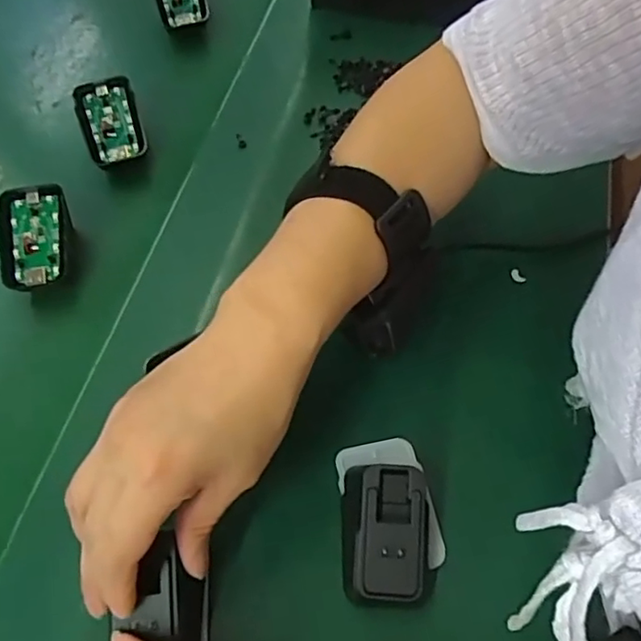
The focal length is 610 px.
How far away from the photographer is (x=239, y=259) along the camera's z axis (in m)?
0.43

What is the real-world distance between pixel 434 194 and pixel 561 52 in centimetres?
8.7

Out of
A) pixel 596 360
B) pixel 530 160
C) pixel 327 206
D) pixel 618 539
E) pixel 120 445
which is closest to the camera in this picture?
pixel 618 539

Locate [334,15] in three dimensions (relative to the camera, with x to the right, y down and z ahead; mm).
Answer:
(11, -273, 550)

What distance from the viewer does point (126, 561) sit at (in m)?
0.23

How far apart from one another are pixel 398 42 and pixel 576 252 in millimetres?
238

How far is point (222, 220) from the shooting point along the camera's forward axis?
1.746 feet

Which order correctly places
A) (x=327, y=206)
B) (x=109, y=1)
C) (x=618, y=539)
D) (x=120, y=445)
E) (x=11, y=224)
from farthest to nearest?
(x=109, y=1) > (x=11, y=224) > (x=327, y=206) > (x=120, y=445) > (x=618, y=539)

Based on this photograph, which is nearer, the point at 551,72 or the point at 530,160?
the point at 551,72

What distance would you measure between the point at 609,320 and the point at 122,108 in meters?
0.36

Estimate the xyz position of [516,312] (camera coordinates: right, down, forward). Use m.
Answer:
(0.123, -0.005, 0.395)

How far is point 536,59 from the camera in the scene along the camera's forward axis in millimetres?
284

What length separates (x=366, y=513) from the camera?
291 mm

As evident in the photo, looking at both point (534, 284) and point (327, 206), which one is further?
point (534, 284)

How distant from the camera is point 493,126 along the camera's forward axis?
309 mm

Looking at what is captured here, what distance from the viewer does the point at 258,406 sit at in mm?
248

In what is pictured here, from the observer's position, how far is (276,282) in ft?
0.87

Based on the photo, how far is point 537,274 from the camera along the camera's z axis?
0.41 metres

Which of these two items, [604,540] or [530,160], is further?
[530,160]

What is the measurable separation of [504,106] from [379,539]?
217mm

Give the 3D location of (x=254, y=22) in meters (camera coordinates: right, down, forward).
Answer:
(-0.061, -0.268, 0.548)

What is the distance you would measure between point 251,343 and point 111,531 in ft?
0.30

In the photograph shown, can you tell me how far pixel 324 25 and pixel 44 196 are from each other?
294mm
